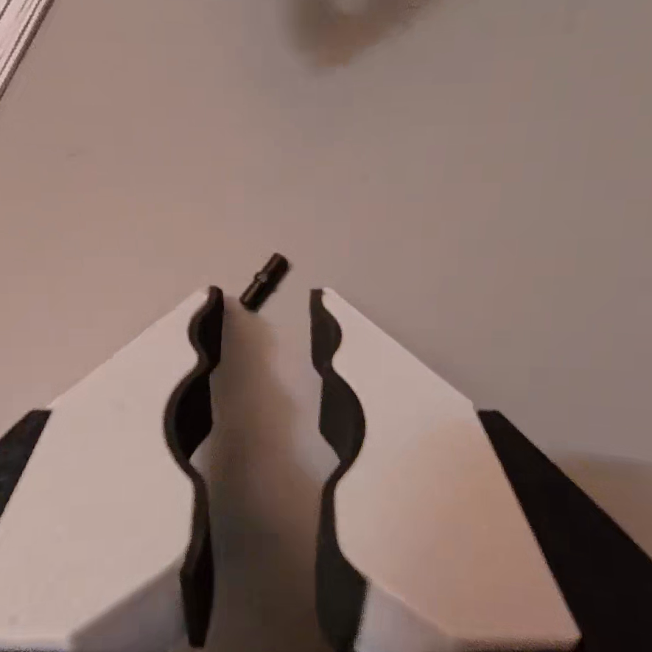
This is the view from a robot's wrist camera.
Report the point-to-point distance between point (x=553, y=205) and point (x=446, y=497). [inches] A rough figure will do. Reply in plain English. In the real scene, point (x=553, y=205) and point (x=446, y=497) are separated by 4 inches, point to point.
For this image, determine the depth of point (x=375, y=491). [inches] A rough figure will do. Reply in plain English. Seen from the camera, point (x=375, y=491) lies at a depth of 3 inches.
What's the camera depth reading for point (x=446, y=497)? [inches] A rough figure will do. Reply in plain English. Point (x=446, y=497) is at a depth of 3 inches.
